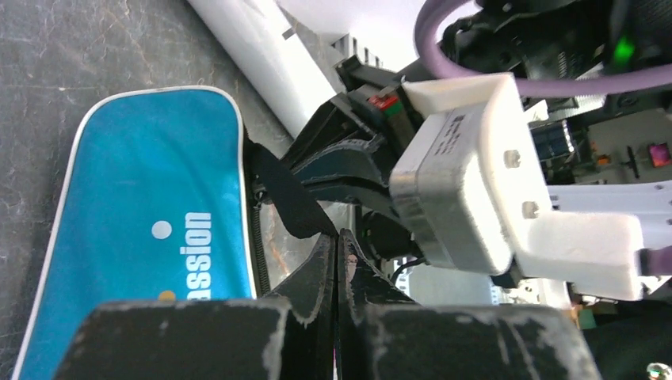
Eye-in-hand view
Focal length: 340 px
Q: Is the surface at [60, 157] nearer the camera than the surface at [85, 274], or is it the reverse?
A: The surface at [85, 274]
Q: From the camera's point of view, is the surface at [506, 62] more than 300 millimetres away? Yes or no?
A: No
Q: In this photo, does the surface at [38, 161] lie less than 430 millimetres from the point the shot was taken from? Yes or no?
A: Yes
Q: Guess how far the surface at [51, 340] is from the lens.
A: Approx. 176 millimetres
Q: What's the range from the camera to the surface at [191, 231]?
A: Approx. 199 millimetres
